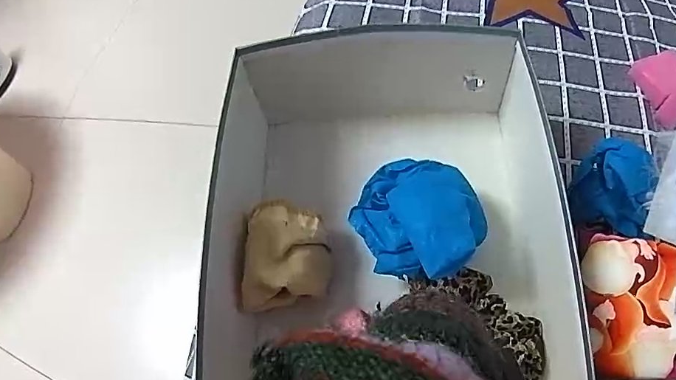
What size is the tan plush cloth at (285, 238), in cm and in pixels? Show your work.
Real size ≈ 6.7 cm
Edge pixels: (285, 202), (285, 305)
Size in the image = 305 - 202 = 103 px
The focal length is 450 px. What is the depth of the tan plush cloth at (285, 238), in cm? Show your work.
Depth = focal length * real size / size in the image = 450 * 6.7 / 103 = 29.3 cm
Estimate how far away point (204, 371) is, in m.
0.21
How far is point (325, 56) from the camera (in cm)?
30.2
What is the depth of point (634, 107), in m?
0.37
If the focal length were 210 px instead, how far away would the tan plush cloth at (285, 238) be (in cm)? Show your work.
Depth = focal length * real size / size in the image = 210 * 6.7 / 103 = 13.7 cm
